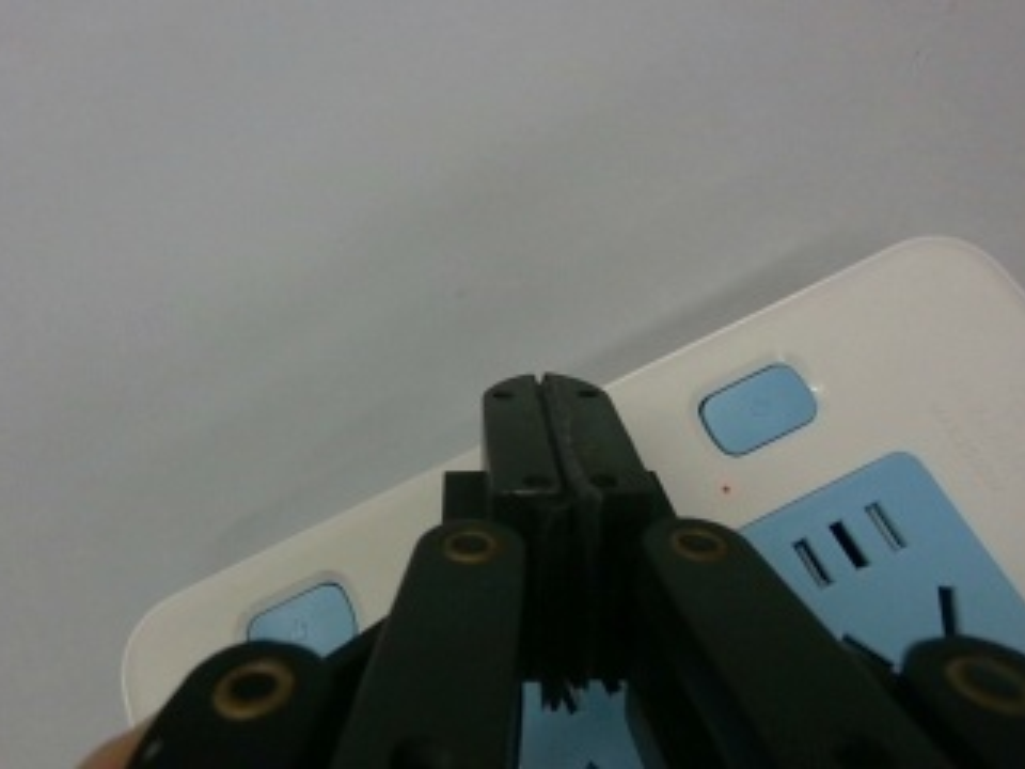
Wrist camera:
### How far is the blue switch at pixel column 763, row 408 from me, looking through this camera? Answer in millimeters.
117 millimeters

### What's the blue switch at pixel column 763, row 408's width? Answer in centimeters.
1.2 centimeters

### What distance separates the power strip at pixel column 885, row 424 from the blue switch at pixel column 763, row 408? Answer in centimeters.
1.9 centimeters

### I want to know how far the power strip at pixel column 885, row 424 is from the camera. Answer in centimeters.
11.3 centimeters

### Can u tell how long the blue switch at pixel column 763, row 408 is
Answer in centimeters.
1.9 centimeters

